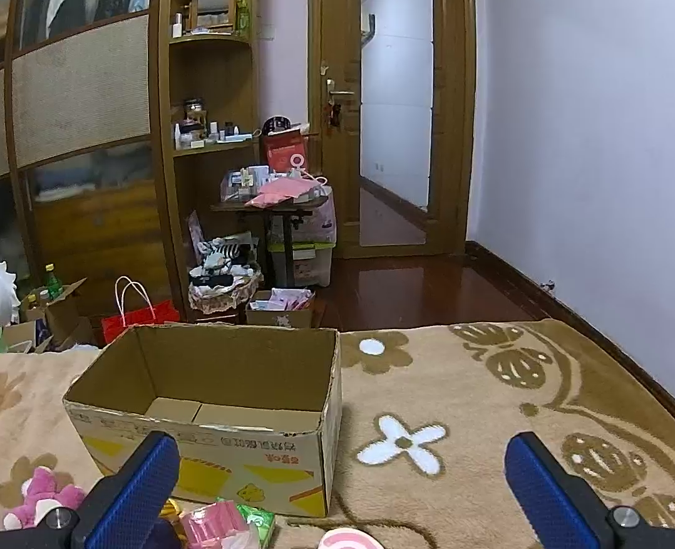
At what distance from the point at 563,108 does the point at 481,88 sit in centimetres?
71.2

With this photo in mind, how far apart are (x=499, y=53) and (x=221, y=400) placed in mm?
2119

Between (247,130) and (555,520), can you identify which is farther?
(247,130)

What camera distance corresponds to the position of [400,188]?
213.1 cm

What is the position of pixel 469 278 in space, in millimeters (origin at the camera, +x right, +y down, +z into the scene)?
(716, 11, 2024)

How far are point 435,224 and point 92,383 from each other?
2088mm

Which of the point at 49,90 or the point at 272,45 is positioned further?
the point at 272,45

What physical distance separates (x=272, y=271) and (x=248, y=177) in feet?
1.668

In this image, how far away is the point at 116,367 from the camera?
36.0 centimetres

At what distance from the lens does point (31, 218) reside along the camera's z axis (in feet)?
4.142

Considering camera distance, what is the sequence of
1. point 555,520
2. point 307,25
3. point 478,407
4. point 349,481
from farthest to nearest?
point 307,25, point 478,407, point 349,481, point 555,520

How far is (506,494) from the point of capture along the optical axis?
0.937ft

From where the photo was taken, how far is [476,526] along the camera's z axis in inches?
10.20

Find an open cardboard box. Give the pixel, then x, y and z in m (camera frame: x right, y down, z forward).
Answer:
(220, 453), at (-0.090, 0.133, 0.260)

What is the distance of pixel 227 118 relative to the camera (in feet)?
4.879

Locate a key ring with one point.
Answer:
(44,500)

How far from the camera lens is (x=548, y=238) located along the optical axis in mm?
1547

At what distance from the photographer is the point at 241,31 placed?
4.288 feet

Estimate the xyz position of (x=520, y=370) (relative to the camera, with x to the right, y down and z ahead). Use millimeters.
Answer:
(247, 123, 469)
